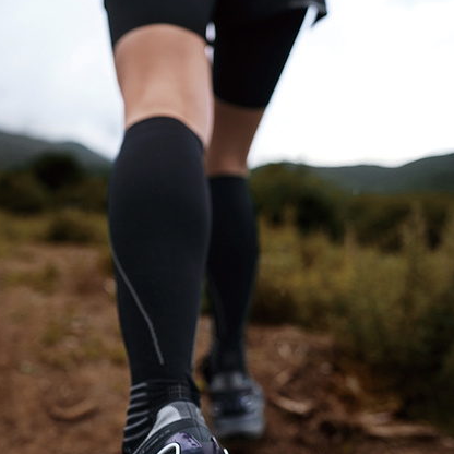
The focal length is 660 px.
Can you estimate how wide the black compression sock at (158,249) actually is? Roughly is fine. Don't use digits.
one hundred two millimetres
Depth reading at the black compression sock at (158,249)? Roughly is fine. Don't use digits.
seven hundred six millimetres
